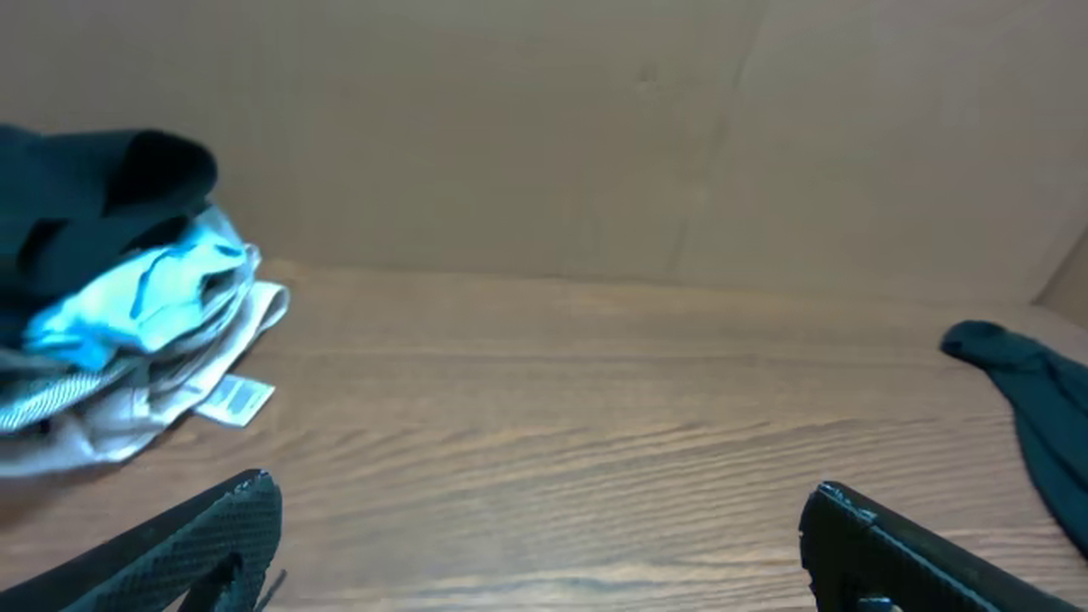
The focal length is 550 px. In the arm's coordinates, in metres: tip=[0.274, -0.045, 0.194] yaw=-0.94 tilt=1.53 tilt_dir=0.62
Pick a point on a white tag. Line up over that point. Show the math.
White tag: pixel (235, 400)
Going straight down, the gripper lands: below the image
Offset right in the image ≈ -0.177 m
Offset up in the image ≈ 0.234 m
Image right, in the arm's axes = (cos(yaw), sin(yaw)) = (cos(-0.94), sin(-0.94)) = (0.590, -0.808)
Image up, in the arm's axes = (-sin(yaw), cos(yaw)) = (0.808, 0.590)
Move = offset right * image right + offset up * image up = -0.177 * (0.590, -0.808) + 0.234 * (0.808, 0.590) = (0.085, 0.281) m
New position = tip + move = (0.274, -0.045) + (0.085, 0.281) = (0.359, 0.236) m
Distance to move = sqrt(0.085^2 + 0.281^2) = 0.294 m
Lined up already (within 0.02 m)? 0.294 >= 0.02, so no
